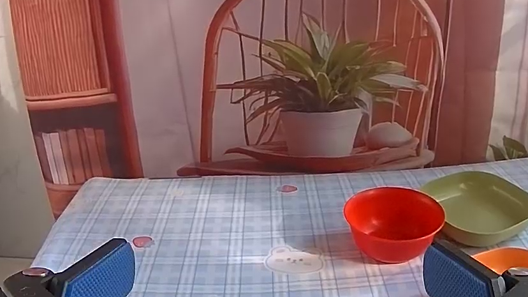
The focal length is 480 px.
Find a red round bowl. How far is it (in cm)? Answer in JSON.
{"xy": [393, 222], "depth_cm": 57.1}
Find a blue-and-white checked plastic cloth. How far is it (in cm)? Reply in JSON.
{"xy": [245, 265], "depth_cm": 53.9}
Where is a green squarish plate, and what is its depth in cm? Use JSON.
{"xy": [485, 207], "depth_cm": 61.0}
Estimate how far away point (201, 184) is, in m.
0.73
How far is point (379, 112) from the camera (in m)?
0.83
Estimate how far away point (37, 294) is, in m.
0.09
